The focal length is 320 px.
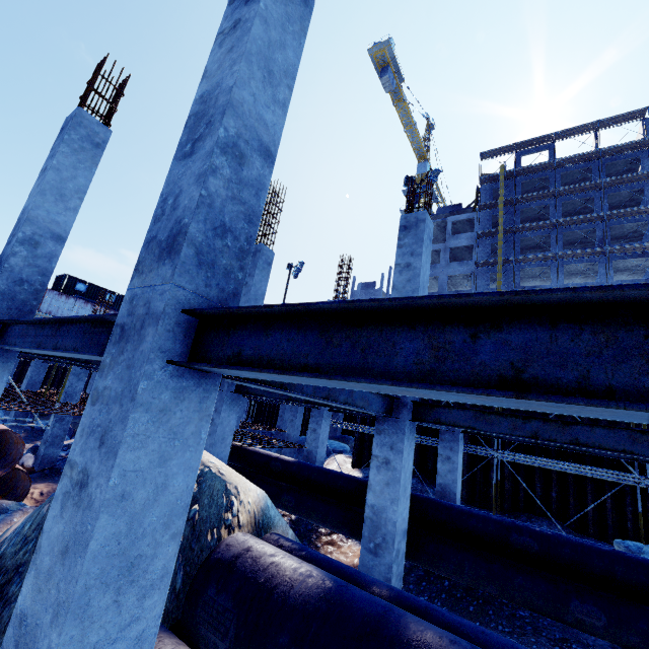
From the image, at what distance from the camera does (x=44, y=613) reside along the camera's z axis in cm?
181

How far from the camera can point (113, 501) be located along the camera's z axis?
6.18 ft

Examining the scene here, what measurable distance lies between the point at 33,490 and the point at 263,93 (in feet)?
50.3

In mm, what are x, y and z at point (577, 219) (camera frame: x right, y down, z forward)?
(27021, -11209, 34656)

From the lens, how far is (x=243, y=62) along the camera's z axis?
9.03 ft

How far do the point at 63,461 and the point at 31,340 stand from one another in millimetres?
13468

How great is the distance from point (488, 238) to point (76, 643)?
46012 mm

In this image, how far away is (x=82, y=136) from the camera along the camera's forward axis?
6055 millimetres

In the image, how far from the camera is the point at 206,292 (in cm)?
242

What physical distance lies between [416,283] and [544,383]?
5.85m

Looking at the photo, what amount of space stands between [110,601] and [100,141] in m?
7.48

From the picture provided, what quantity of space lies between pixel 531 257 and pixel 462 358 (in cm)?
4130

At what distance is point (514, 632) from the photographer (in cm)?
599

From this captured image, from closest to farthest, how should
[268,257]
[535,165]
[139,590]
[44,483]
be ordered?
1. [139,590]
2. [268,257]
3. [44,483]
4. [535,165]

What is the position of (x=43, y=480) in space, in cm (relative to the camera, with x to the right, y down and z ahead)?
(-1099, 608, 1267)

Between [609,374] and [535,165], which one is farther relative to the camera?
[535,165]

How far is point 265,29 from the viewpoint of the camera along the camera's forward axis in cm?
297

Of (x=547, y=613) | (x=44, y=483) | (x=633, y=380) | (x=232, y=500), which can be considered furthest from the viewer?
(x=44, y=483)

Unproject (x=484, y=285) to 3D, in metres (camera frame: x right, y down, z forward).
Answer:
(19.13, -4.68, 38.88)

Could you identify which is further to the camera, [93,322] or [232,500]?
[232,500]

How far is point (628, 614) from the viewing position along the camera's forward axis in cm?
525

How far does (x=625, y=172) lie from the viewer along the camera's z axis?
123ft

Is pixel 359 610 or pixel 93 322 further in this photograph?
pixel 93 322
